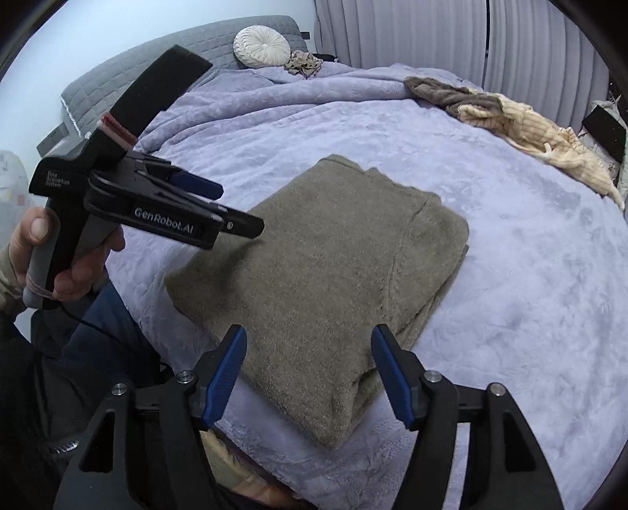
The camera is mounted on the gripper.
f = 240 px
Query: Find the distance between the point at <468, 310> and the camera.
Result: 18.3cm
Query: Find the distance between the point at <335, 302> and the camera.
Result: 16.4cm
Query: Find the distance between the point at <249, 339> and the camera.
Result: 15.6cm
Query: Find the distance between the point at <478, 260> and the camera.
Result: 21.9cm
Query: Find the distance between the point at <444, 311> and the camera.
Result: 18.8cm
Query: Find the distance between the point at <254, 222> and the camera.
Result: 17.8cm
